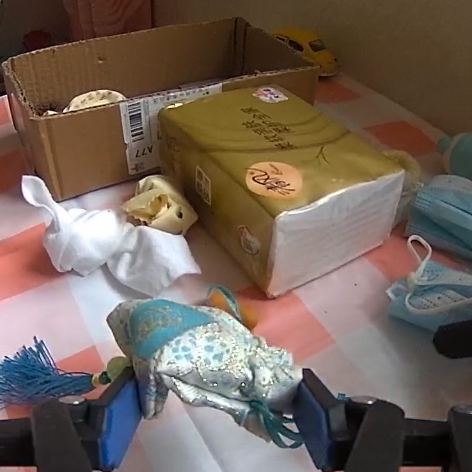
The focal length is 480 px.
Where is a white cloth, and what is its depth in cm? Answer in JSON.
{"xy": [148, 258], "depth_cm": 25.4}
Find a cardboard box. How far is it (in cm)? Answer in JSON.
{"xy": [91, 148], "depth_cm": 30.3}
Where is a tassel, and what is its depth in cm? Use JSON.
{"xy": [27, 377], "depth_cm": 21.2}
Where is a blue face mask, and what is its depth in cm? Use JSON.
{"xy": [456, 215], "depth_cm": 27.2}
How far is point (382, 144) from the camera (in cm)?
38.6
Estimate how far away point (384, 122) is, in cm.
41.9
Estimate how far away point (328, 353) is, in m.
0.237
